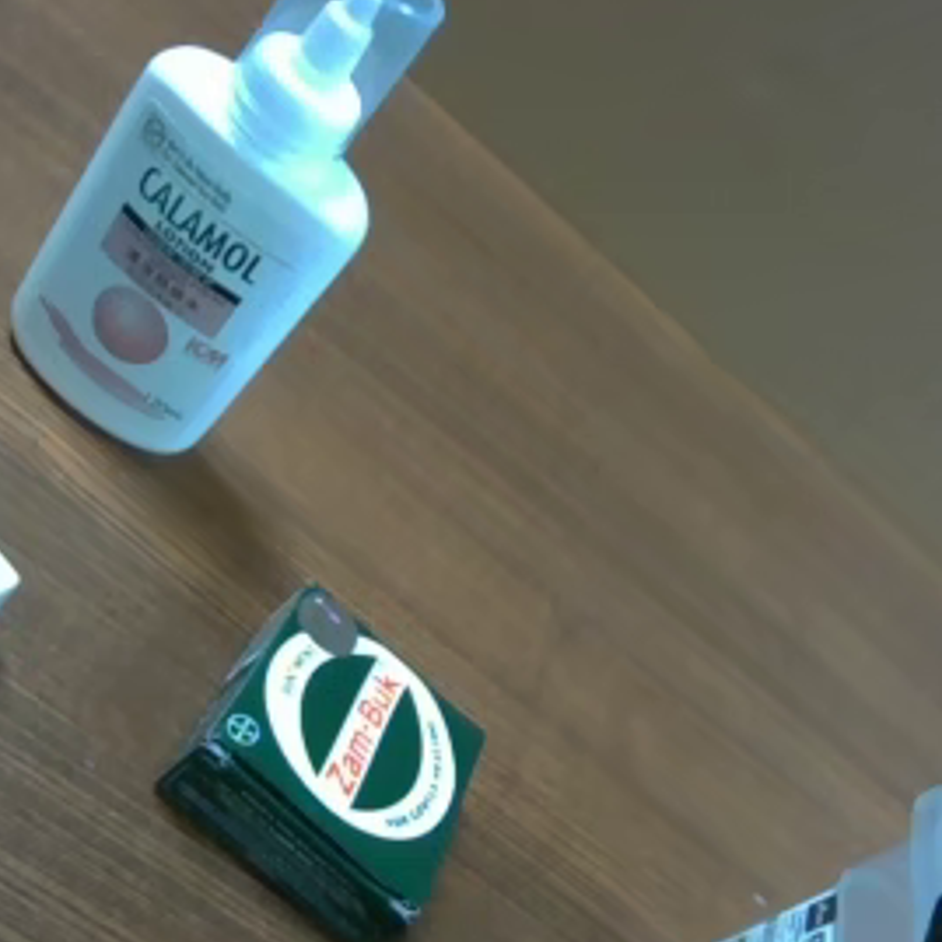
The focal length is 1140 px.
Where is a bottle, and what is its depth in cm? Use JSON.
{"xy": [208, 232], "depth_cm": 26.0}
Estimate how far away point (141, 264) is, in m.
0.27
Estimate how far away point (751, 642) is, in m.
0.47
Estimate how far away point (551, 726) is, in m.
0.35
